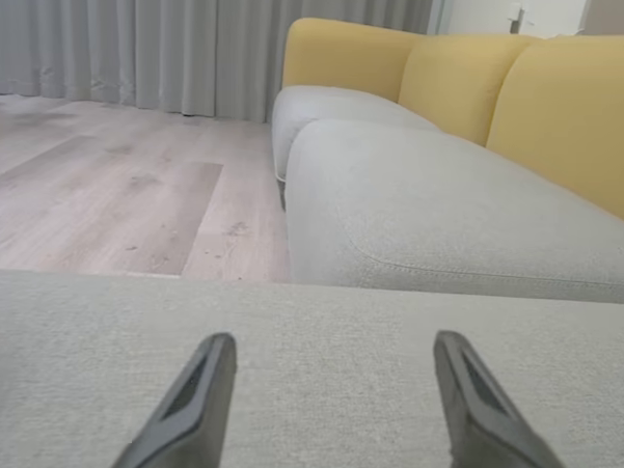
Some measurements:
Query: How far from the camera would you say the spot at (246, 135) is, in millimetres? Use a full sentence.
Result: The depth of the spot at (246, 135) is 3080 mm.
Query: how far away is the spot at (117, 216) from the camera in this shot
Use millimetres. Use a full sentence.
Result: In this image, the depth of the spot at (117, 216) is roughly 1574 mm.
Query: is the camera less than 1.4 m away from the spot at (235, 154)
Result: No
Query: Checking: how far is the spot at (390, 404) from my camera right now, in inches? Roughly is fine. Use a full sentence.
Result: The spot at (390, 404) appears at a camera distance of 10 in.
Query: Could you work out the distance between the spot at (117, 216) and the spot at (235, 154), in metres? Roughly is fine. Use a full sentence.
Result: The segment joining the spot at (117, 216) and the spot at (235, 154) has a length of 1.06 m.
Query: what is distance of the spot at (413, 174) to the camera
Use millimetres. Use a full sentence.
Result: The spot at (413, 174) sits 904 mm from the camera.
